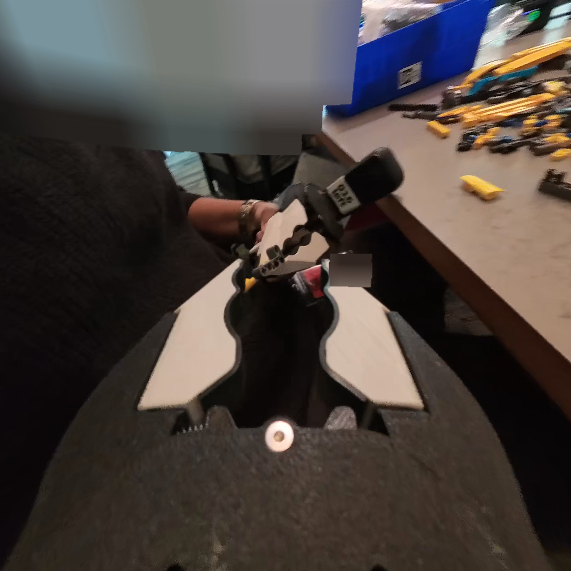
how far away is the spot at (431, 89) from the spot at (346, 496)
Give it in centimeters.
67 centimeters

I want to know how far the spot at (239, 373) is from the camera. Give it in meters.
0.07 meters

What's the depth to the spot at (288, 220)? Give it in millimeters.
225 millimeters

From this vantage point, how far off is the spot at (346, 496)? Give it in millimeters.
44 millimeters

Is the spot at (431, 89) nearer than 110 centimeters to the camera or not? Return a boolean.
True

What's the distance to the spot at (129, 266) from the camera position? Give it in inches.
8 inches

